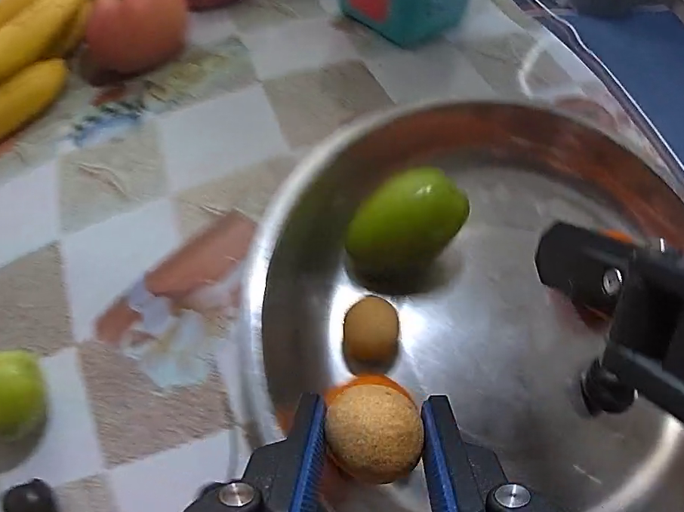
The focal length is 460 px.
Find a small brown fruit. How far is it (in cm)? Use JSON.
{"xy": [372, 331], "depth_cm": 18.0}
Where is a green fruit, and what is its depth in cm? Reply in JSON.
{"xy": [407, 225], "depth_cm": 17.8}
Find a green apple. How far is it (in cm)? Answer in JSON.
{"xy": [6, 396], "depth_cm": 14.7}
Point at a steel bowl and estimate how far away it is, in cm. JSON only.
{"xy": [623, 478], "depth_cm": 17.6}
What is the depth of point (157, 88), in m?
0.26
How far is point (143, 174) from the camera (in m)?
0.23
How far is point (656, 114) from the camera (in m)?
0.27
